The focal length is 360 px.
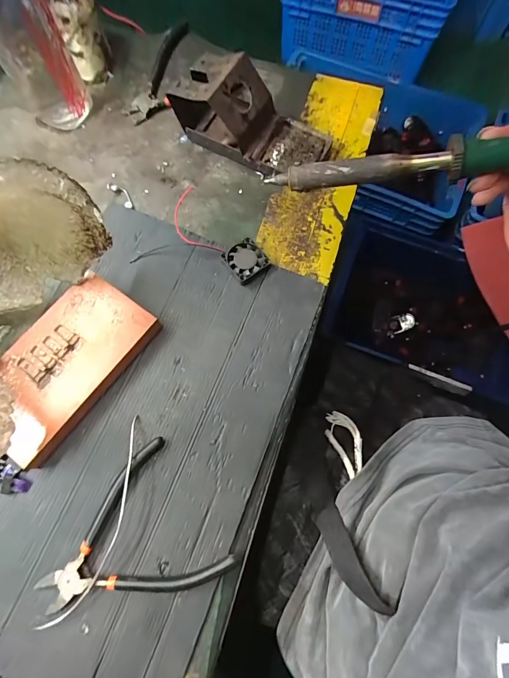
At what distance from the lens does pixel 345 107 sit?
449mm

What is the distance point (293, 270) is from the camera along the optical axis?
38.7 cm

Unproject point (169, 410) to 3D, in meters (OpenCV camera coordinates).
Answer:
(-0.081, 0.068, 0.341)

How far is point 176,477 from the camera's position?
32.4cm

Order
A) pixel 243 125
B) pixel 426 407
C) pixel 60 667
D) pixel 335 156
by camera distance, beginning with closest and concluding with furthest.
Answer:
pixel 60 667, pixel 243 125, pixel 335 156, pixel 426 407

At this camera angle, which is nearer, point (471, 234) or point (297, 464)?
point (297, 464)

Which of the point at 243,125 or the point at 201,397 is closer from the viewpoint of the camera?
the point at 201,397

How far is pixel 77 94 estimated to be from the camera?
0.422 metres

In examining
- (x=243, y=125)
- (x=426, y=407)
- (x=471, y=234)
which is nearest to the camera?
(x=243, y=125)

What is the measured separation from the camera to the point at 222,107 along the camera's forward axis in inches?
14.24

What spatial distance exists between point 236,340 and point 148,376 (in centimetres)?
9.2

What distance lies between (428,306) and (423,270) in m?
0.155

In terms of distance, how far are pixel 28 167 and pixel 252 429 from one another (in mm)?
265

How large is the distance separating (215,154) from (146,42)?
0.209 m

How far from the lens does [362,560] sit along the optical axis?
0.329 m

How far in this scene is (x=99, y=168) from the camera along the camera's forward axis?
1.408ft

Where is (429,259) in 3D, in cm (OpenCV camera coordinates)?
(48.4, -21.9, 99.7)

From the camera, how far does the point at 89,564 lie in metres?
0.298

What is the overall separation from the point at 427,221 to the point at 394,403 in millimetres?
645

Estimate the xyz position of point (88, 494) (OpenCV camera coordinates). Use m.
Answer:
(-0.148, 0.139, 0.322)

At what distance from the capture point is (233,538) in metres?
0.307

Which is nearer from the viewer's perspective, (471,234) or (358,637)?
(358,637)

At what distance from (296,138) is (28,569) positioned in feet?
1.628
